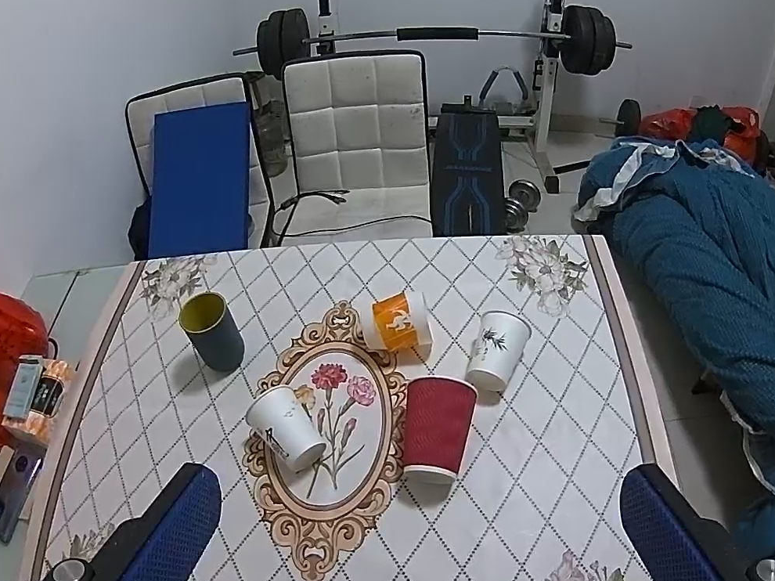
The width of the orange-and-white cup at (394,325) is 3.6 inches.
The z-distance from the camera to the orange-and-white cup at (394,325) is 25.5 inches.
